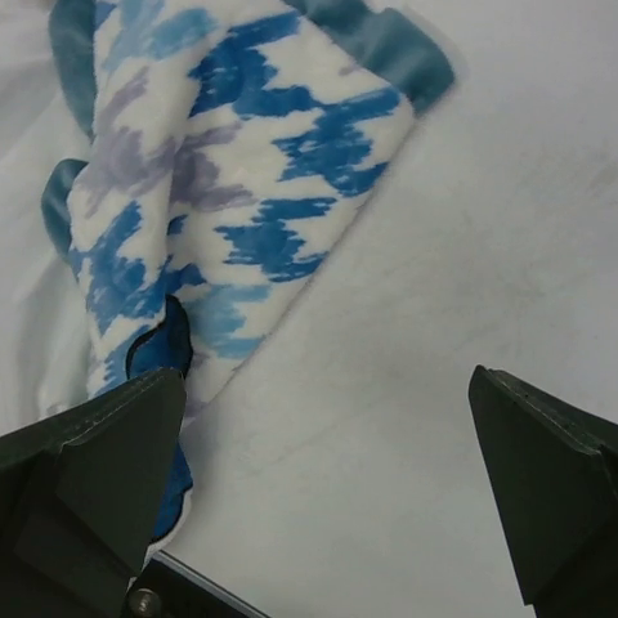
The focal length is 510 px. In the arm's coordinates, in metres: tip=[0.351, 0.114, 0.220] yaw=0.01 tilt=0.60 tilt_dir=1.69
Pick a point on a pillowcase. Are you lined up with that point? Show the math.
Pillowcase: at (240, 195)
Going straight down, the gripper lands at: (344, 254)
Gap right in the picture ≈ -0.071 m
Gap up in the picture ≈ 0.041 m
Picture right, in the arm's axes = (cos(yaw), sin(yaw)) = (cos(0.01), sin(0.01)) = (1.000, 0.010)
Picture up, in the arm's axes = (-sin(yaw), cos(yaw)) = (-0.010, 1.000)
Move = gap right × picture right + gap up × picture up = -0.071 × (1.000, 0.010) + 0.041 × (-0.010, 1.000) = (-0.071, 0.040) m
Target = tip + move = (0.351, 0.114) + (-0.071, 0.040) = (0.280, 0.154) m
Length of the move = √((-0.071)² + 0.040²) = 0.081 m
Lined up (within 0.02 m)? 0.081 ≥ 0.02, so no
